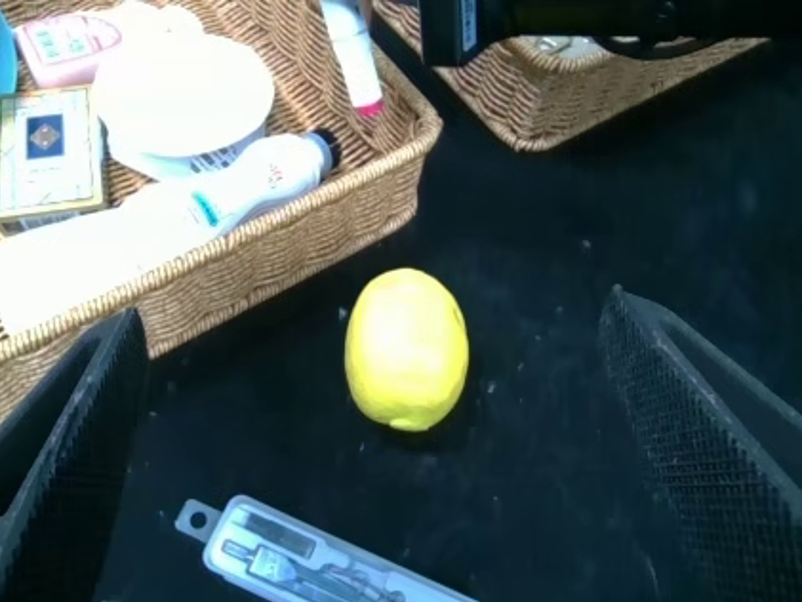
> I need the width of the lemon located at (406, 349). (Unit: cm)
5.8 centimetres.
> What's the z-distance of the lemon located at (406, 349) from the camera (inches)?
11.0 inches.
